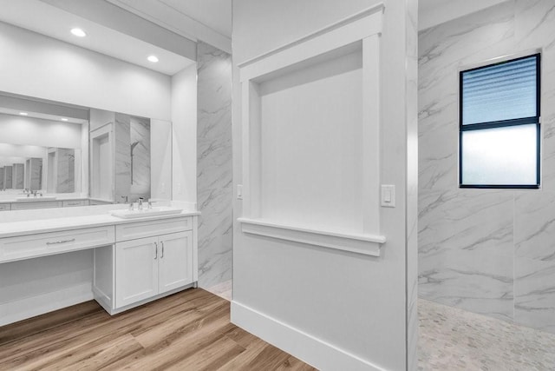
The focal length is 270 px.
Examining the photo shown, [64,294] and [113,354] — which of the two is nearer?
[113,354]

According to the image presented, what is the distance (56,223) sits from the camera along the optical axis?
238cm

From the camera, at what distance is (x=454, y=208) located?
8.84 ft

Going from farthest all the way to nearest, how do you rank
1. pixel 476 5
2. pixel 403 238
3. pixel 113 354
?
pixel 476 5, pixel 113 354, pixel 403 238

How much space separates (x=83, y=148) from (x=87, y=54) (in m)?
0.97

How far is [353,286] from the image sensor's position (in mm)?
1707

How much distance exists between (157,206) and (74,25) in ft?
6.49

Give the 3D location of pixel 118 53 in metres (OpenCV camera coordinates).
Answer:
(-1.72, -1.43, 2.96)

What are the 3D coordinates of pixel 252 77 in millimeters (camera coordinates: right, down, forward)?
(-203, -883, 2246)

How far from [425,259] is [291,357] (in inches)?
69.2

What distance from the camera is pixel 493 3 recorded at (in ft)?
7.98

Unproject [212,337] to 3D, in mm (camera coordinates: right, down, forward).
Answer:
(-532, 1233, 2223)

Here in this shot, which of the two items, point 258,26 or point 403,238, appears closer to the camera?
point 403,238

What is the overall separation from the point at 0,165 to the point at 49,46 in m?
1.19

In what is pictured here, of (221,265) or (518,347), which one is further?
(221,265)

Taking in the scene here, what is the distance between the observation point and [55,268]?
267cm

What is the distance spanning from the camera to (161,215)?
2.91 meters

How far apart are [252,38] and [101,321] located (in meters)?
2.82

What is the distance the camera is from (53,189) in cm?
267

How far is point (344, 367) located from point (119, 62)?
363cm

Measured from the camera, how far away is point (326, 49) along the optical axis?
5.82ft

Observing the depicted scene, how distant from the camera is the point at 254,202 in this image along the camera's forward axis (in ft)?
7.58

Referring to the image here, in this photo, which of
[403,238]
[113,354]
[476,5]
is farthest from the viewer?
[476,5]
